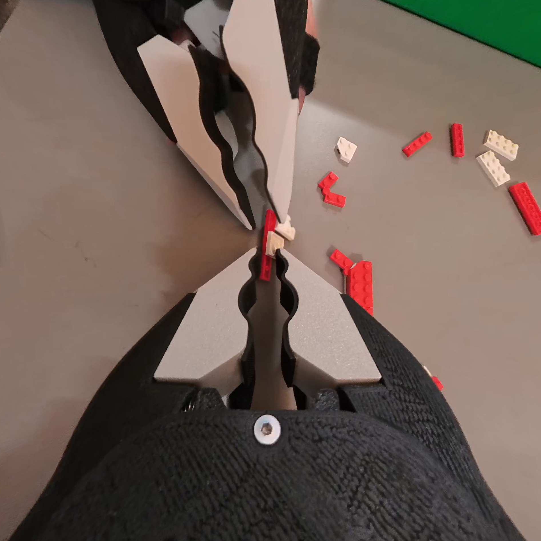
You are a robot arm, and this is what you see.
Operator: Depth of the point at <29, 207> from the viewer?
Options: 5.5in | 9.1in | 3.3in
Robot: 5.5in
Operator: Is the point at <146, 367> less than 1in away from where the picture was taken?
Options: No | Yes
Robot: No
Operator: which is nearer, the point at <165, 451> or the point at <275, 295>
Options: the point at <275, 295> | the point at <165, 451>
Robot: the point at <165, 451>
